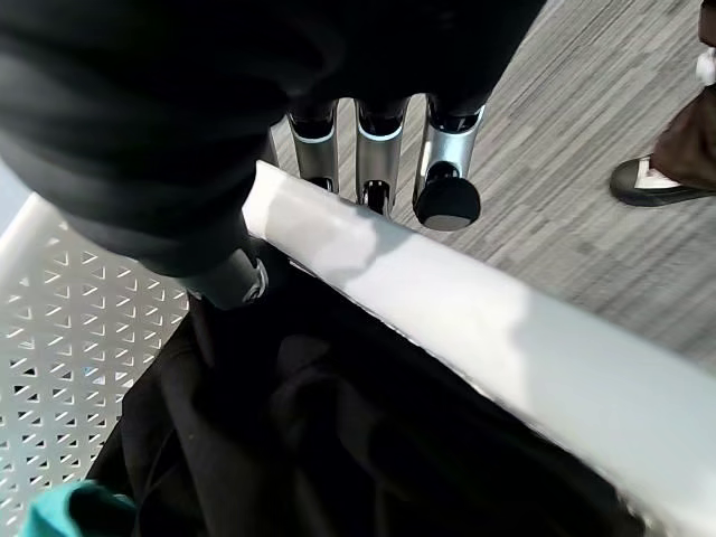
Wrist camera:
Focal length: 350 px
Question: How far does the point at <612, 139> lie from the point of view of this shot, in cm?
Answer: 78.3 cm

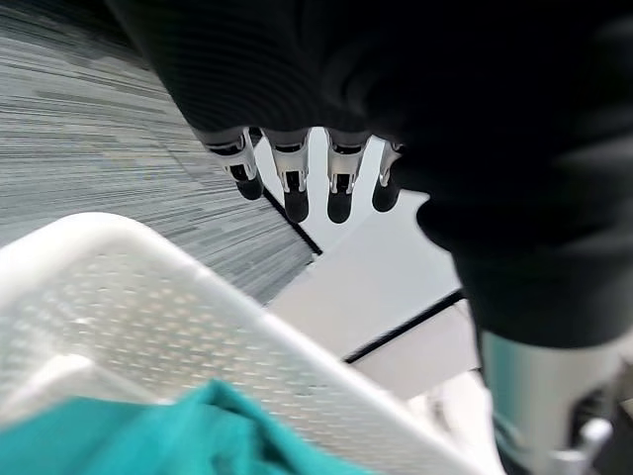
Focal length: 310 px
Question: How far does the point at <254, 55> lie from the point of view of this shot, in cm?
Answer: 6.4 cm

